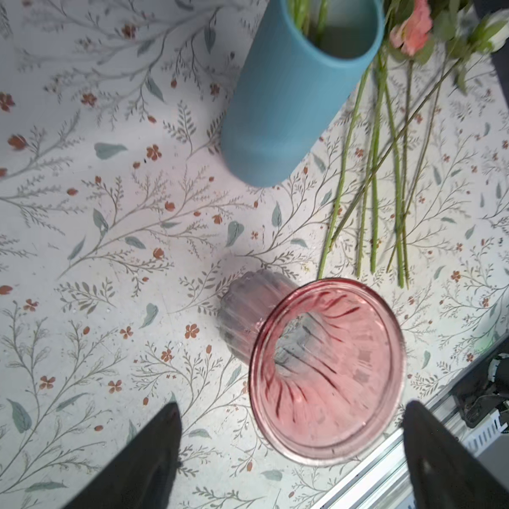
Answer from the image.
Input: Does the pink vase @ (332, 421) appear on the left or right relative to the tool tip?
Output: right
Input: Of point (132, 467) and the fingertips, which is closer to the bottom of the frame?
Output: point (132, 467)
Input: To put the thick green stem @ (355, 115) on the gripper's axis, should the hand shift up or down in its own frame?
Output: up
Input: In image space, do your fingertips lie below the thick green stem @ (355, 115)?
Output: yes
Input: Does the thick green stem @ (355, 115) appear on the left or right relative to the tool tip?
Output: right
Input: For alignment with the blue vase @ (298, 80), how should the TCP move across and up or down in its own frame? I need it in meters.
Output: 0.005 meters to the right; 0.099 meters up
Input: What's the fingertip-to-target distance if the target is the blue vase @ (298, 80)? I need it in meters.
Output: 0.178 meters
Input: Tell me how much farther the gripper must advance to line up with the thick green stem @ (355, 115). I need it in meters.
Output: 0.383 meters
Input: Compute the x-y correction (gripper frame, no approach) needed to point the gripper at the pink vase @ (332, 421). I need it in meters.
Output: 0.026 meters to the right; 0.081 meters down
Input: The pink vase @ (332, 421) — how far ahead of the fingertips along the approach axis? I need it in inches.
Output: 2.1 inches
